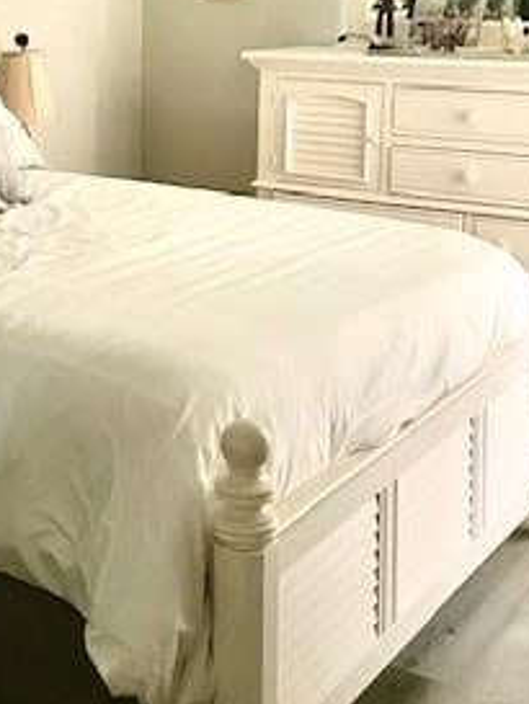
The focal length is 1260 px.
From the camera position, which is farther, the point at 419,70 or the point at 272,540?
the point at 419,70

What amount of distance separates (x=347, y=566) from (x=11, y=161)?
163 cm

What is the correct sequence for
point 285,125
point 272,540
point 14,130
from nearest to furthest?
point 272,540 < point 14,130 < point 285,125

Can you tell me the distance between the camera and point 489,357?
275 centimetres

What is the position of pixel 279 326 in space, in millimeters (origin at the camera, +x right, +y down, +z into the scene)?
(26, -47, 2231)

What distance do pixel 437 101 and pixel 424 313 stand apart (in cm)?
168

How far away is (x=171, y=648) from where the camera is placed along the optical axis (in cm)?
188

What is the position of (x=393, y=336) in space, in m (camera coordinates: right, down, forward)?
(0.24, -0.03, 2.38)

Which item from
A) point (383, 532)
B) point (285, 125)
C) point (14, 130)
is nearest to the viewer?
point (383, 532)

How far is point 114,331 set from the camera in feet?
7.03

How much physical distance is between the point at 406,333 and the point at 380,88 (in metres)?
1.87

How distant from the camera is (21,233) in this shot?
9.43 ft

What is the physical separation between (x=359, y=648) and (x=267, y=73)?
2474 millimetres

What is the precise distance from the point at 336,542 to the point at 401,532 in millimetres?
278

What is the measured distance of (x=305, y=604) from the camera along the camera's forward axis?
2.09 metres

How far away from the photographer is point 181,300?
2.34 meters

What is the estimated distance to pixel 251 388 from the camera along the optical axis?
2.01m

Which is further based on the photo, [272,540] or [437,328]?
[437,328]

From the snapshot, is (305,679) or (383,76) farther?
(383,76)

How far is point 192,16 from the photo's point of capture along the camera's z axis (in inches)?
195

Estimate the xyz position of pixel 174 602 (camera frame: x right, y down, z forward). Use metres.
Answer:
(-0.13, 0.36, 1.87)

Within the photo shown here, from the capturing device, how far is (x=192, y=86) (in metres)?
5.04

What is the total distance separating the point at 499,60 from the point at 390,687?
2119mm
